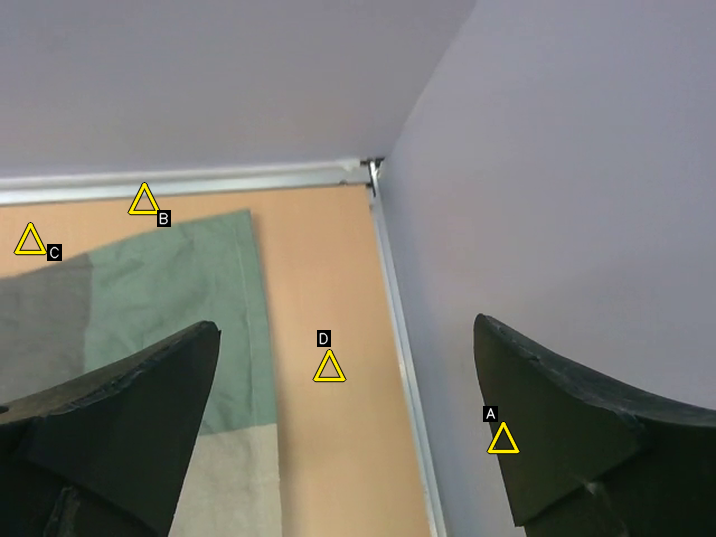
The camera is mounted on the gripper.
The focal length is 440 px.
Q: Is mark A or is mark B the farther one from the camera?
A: I'd go with mark B.
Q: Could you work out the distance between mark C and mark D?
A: Around 309 mm, point to point.
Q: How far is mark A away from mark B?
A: Straight line: 435 mm.
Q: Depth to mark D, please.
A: About 450 mm from the camera.
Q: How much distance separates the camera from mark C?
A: Roughly 413 mm.
